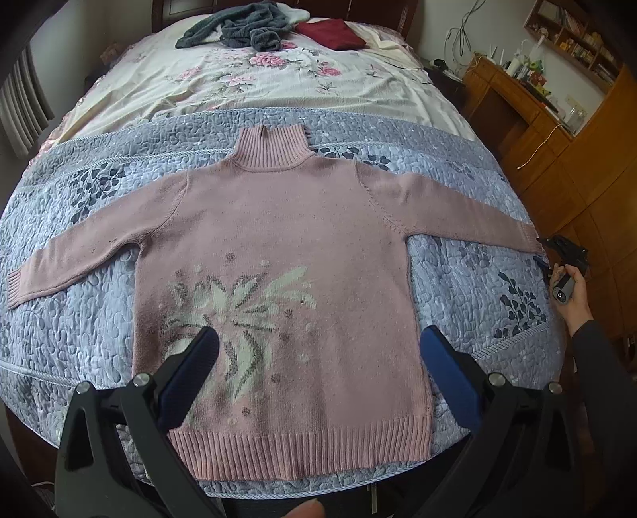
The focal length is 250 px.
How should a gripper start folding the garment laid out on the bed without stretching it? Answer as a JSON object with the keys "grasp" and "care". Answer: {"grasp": "pinch one sleeve near its cuff and fold it inward over the body", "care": "lift gently and avoid pulling hard, since the knit can stretch or snag"}
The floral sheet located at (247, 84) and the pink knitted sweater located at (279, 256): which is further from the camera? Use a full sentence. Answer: Of the floral sheet located at (247, 84) and the pink knitted sweater located at (279, 256), the more remote from the camera is the floral sheet.
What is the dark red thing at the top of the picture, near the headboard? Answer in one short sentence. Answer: It is a piece of dark red folded fabric.
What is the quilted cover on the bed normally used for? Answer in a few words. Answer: Covering the bed and keeping warm
